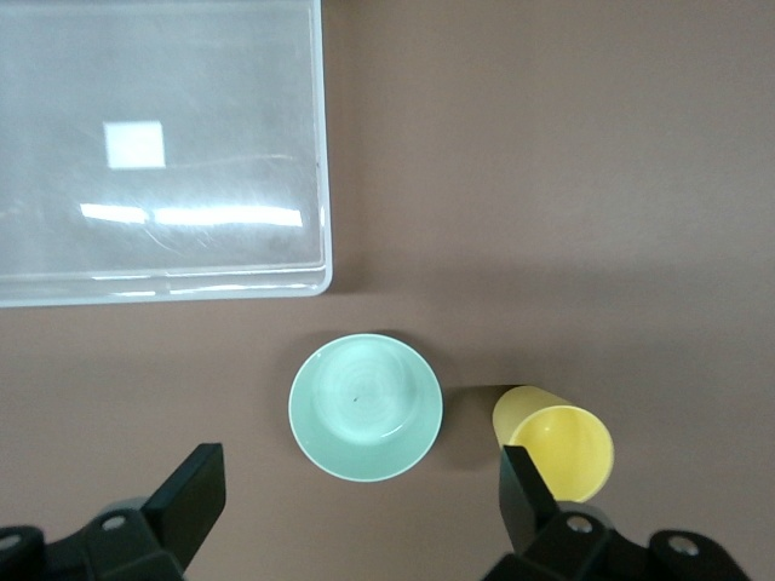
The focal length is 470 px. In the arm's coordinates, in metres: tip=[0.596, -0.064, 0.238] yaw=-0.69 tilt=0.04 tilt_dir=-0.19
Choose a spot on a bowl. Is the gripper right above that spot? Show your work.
Bowl: pixel (365, 406)
Spot straight below the gripper: (369, 350)
Error right in the image ≈ -0.005 m
Error up in the image ≈ -0.049 m
Image right, in the arm's axes = (cos(yaw), sin(yaw)) = (cos(-0.69), sin(-0.69)) = (0.771, -0.637)
Image up, in the arm's axes = (-sin(yaw), cos(yaw)) = (0.637, 0.771)
Move = error right × image right + error up × image up = -0.005 × (0.771, -0.637) + (-0.049) × (0.637, 0.771) = (-0.035, -0.035) m
Target = tip + move = (0.596, -0.064) + (-0.035, -0.035) = (0.561, -0.099) m
Length of the move = √((-0.035)² + (-0.035)²) = 0.049 m
Lined up (within 0.02 m)? 0.049 ≥ 0.02, so no
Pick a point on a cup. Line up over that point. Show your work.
Cup: pixel (556, 443)
Spot straight below the gripper: (369, 350)
Error right in the image ≈ 0.155 m
Error up in the image ≈ -0.079 m
Image right, in the arm's axes = (cos(yaw), sin(yaw)) = (cos(-0.69), sin(-0.69)) = (0.771, -0.637)
Image up, in the arm's axes = (-sin(yaw), cos(yaw)) = (0.637, 0.771)
Move = error right × image right + error up × image up = 0.155 × (0.771, -0.637) + (-0.079) × (0.637, 0.771) = (0.069, -0.160) m
Target = tip + move = (0.596, -0.064) + (0.069, -0.160) = (0.665, -0.224) m
Length of the move = √(0.069² + (-0.160)²) = 0.174 m
Lined up before the move (within 0.02 m)? 0.174 ≥ 0.02, so no
